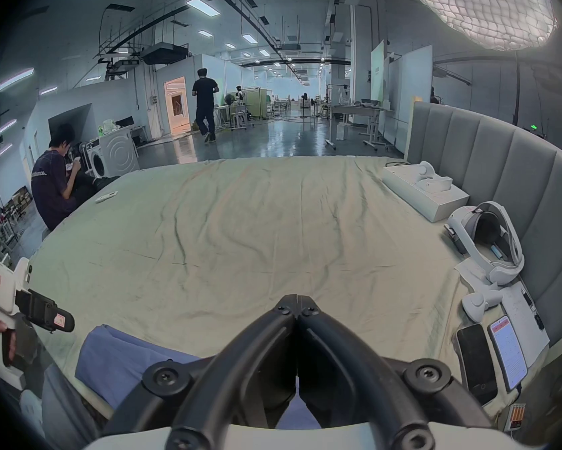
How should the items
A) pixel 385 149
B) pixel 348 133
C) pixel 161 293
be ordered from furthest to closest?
pixel 348 133 > pixel 385 149 > pixel 161 293

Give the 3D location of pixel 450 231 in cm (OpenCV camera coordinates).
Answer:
(44.0, 2.1, 36.5)

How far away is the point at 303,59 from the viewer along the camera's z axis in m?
5.08

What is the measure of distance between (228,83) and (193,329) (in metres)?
7.82

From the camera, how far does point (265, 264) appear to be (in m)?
0.39

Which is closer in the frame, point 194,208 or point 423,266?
point 423,266

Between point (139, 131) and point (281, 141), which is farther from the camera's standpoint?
point (139, 131)

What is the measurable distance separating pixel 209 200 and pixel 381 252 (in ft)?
1.80

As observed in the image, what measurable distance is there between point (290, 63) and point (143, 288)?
755.7 cm

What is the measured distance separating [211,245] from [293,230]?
206 millimetres

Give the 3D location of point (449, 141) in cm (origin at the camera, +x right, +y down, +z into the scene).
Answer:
(65.9, -32.5, 50.2)

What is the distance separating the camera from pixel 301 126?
4916mm

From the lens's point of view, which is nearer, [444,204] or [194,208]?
[444,204]

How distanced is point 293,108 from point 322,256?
6.74m

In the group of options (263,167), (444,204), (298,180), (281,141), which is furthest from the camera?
(281,141)

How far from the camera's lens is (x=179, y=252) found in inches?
16.65

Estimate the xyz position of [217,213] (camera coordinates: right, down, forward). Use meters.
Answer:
(-0.190, -0.032, 0.551)

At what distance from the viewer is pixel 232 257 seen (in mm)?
408

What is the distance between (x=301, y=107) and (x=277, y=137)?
280.1 centimetres

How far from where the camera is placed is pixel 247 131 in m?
4.78

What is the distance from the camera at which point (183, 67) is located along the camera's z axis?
15.982 ft

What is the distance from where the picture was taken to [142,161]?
12.262 feet

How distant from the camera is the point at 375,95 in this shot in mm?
3050
